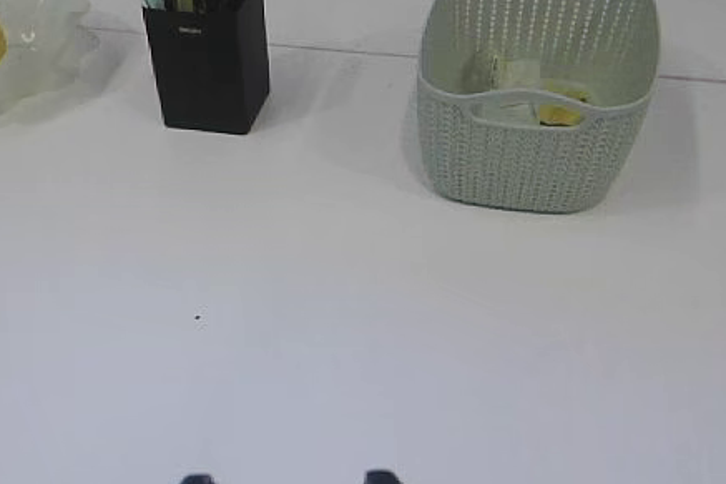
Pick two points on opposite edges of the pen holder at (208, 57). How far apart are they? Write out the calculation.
Actual size ~ 9.2 cm
Edges: (152, 60), (266, 49)
Size in pixels = sqrt((266 - 152)**2 + (60 - 49)**2) = 115 px
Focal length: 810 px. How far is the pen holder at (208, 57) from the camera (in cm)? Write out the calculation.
Distance from the camera = focal length * actual size / size in pixels = 810 * 9.2 / 115 = 64.8 cm
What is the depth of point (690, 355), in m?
0.467
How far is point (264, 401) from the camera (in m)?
0.463
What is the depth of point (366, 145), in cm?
63.4
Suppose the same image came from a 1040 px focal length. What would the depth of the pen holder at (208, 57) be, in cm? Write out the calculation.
Distance from the camera = focal length * actual size / size in pixels = 1040 * 9.2 / 115 = 83.2 cm
